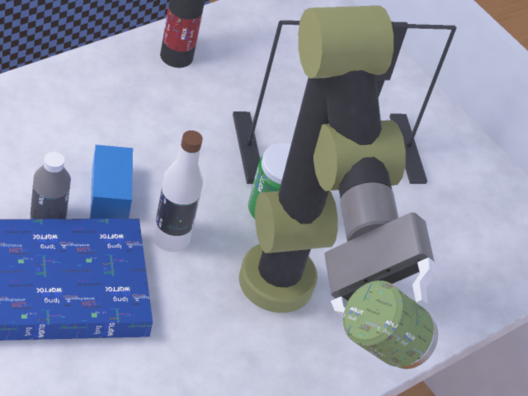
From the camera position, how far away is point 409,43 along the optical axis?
2.55m

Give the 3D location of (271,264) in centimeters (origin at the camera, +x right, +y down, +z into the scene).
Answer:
(1.2, 10.0, 207.4)

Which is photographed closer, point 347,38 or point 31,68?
point 347,38

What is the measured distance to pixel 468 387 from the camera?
278.8 centimetres

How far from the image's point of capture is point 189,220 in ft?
6.92

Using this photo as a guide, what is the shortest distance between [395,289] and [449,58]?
89.6 centimetres

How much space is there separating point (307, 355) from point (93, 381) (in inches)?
12.88

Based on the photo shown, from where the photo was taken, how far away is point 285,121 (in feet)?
7.85

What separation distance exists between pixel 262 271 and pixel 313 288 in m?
0.09

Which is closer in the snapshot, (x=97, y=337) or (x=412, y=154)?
(x=97, y=337)

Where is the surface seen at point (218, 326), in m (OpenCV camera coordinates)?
(-0.069, 0.194, 2.077)

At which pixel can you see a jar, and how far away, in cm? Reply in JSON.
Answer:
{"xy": [390, 325], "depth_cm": 165.4}

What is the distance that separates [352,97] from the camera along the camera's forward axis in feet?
5.89

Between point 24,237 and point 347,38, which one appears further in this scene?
point 24,237

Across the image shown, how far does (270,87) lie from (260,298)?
0.49 m

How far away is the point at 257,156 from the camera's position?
7.577ft

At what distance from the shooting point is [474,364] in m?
2.74

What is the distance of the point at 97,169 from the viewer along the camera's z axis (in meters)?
2.17
